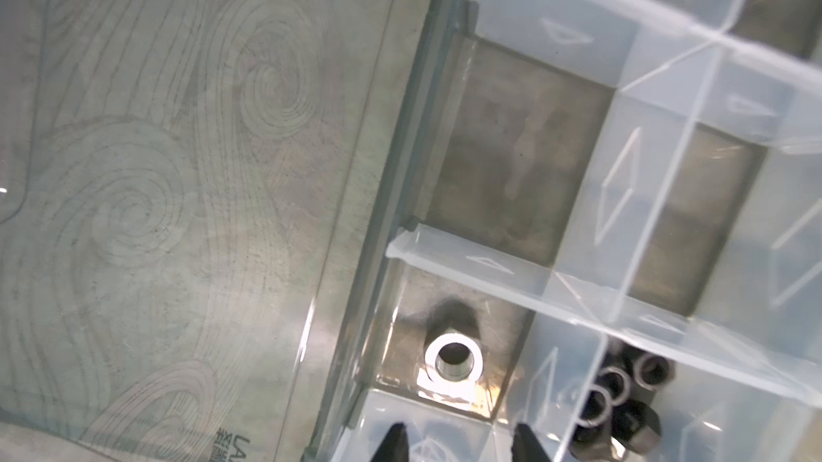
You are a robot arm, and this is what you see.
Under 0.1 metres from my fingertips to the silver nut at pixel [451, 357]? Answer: Yes.
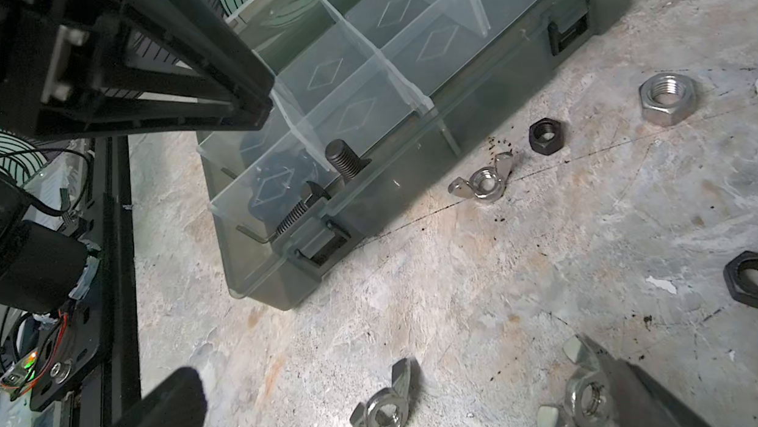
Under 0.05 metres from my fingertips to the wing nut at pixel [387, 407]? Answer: No.
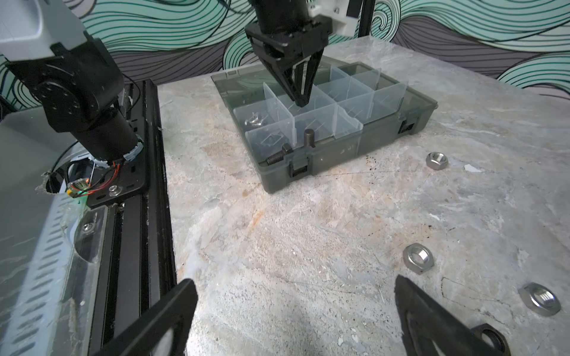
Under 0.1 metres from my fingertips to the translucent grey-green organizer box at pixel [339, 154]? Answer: No.
